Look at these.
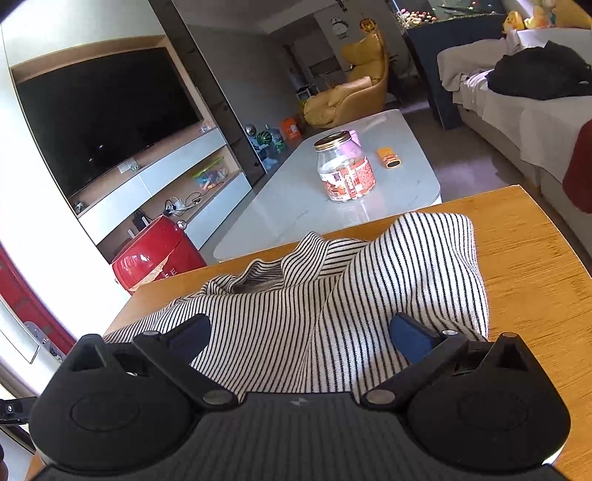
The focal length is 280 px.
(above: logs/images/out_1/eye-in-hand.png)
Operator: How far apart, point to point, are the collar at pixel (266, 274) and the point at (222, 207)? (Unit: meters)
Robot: 2.26
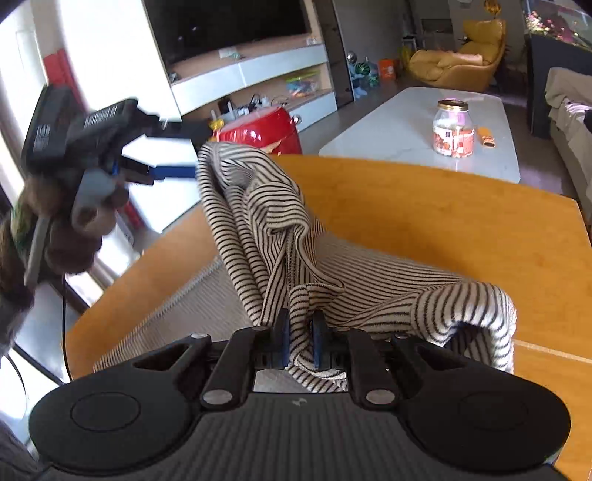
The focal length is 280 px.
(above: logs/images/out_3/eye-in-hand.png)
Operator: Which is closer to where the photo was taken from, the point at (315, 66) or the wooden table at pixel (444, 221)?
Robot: wooden table at pixel (444, 221)
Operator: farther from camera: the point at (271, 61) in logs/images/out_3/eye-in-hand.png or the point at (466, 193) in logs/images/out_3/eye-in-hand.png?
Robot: point at (271, 61) in logs/images/out_3/eye-in-hand.png
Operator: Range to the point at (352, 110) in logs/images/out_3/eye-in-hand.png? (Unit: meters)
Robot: 2.52
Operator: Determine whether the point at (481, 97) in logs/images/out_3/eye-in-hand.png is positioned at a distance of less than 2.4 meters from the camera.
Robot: yes
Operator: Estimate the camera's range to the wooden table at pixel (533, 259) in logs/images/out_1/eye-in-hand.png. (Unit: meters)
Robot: 0.14
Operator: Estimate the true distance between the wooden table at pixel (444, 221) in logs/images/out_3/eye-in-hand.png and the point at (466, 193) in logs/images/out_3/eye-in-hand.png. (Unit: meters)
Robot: 0.08
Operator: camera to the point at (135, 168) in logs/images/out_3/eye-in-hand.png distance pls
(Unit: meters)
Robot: 0.24
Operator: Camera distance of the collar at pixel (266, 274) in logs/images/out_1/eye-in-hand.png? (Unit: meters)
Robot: 0.23
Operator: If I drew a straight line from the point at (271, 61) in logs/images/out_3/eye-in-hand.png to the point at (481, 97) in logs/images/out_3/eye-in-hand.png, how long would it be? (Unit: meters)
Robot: 1.56
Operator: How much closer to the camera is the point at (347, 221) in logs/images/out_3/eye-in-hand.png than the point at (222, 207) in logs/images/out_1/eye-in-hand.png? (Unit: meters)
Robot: 2.02
